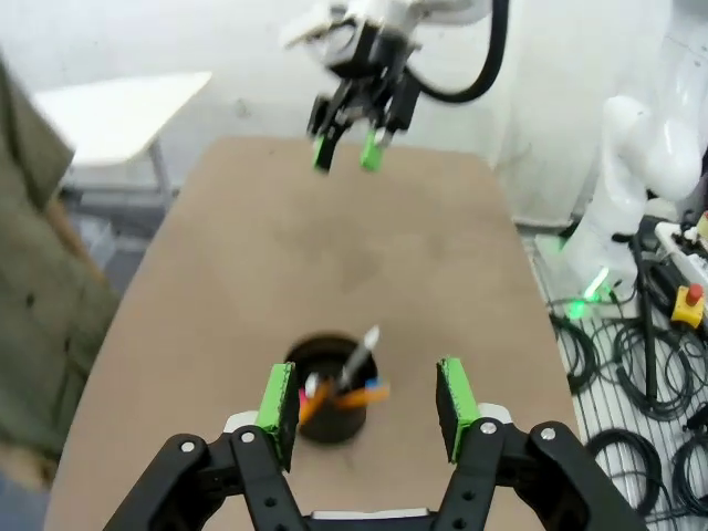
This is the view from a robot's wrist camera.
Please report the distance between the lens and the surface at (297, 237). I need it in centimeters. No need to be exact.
59

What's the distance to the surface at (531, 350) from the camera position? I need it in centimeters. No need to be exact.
48

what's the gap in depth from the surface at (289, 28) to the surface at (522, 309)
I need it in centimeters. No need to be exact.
14

